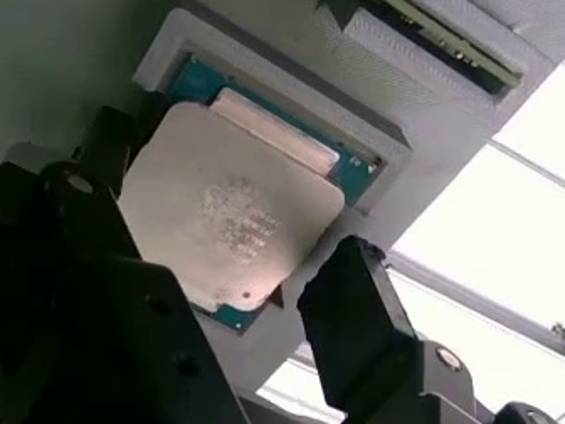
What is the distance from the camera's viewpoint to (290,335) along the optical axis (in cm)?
17.9

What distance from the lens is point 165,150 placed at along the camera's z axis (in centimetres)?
13.4

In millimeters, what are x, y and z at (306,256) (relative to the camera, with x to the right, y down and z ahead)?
(5, 10, 155)

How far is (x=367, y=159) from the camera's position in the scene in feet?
0.469

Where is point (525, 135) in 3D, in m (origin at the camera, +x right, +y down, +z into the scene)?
(0.056, -0.018, 0.164)

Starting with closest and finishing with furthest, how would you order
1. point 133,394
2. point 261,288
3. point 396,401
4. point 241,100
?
point 133,394 → point 396,401 → point 241,100 → point 261,288

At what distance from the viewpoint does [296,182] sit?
0.141 metres

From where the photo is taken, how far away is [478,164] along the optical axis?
6.53 inches

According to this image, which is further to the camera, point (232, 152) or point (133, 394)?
point (232, 152)

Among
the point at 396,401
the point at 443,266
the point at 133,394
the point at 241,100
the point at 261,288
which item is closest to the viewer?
the point at 133,394

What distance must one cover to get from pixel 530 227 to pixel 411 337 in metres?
0.069

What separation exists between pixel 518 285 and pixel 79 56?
126mm

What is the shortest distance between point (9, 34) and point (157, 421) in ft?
0.328

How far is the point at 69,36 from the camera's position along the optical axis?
135 mm

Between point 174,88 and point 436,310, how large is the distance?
0.099 meters

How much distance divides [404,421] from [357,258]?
0.154 feet

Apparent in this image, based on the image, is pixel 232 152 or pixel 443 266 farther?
pixel 443 266

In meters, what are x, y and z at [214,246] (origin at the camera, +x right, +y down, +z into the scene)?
(-0.015, 0.008, 0.147)

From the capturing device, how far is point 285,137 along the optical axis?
0.451ft

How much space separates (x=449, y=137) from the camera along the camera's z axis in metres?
0.153

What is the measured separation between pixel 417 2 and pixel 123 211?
0.070 metres

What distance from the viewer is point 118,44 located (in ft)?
0.451

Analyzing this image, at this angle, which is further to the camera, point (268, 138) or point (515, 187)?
point (515, 187)
